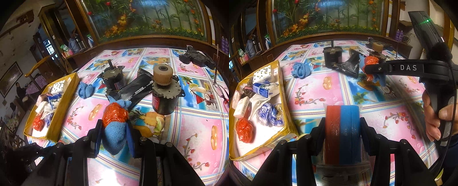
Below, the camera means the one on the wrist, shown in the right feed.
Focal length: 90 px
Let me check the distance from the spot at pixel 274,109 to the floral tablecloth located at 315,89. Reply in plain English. Looks like 112 mm.
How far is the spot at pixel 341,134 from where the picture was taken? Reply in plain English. Around 99 mm.
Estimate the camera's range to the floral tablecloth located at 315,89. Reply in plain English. 212 mm, roughly.
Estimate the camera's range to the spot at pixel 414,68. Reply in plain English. Approximately 67 mm.
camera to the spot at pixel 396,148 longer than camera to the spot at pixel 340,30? no
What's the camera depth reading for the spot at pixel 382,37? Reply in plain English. Close to 1091 mm.
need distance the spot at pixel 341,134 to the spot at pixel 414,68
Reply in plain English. Around 114 mm.
